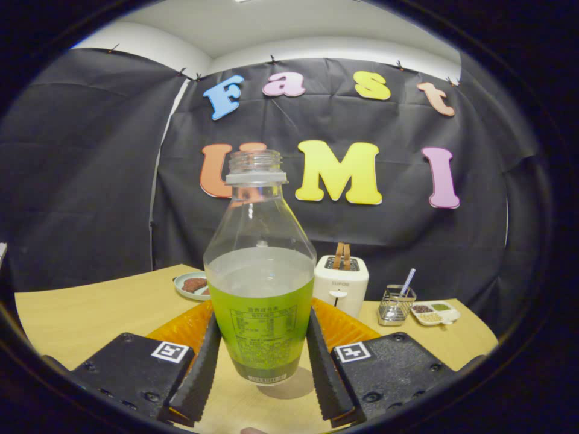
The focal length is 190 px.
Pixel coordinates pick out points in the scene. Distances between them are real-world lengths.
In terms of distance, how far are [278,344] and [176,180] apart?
937mm

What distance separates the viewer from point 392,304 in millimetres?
414

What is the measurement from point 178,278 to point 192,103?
1.141 metres

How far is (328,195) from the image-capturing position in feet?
2.381

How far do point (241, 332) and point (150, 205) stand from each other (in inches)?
39.91

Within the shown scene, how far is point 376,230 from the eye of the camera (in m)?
0.672

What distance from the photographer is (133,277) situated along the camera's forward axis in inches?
19.82

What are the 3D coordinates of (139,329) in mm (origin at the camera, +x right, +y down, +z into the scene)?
(-306, 276, 243)

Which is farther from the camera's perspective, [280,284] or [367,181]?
[367,181]

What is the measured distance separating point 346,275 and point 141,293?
58.4cm

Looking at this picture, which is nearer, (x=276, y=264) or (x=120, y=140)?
(x=276, y=264)

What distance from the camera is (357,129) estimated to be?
28.63 inches

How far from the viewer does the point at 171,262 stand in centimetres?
79.5

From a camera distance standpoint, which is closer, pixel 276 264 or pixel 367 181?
pixel 276 264

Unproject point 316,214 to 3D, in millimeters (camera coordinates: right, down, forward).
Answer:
(101, -9, 726)

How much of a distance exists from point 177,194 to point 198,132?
1.321 ft

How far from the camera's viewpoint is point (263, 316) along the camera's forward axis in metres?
0.086

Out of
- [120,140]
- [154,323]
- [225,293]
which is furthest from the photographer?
[120,140]

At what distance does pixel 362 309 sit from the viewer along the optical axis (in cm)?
51.8

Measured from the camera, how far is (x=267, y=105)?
0.809m

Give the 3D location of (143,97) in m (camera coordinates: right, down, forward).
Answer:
(-0.805, -0.820, 0.648)

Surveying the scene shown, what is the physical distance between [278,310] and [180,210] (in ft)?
2.789

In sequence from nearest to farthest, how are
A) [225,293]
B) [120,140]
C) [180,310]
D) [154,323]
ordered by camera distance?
[225,293]
[154,323]
[180,310]
[120,140]
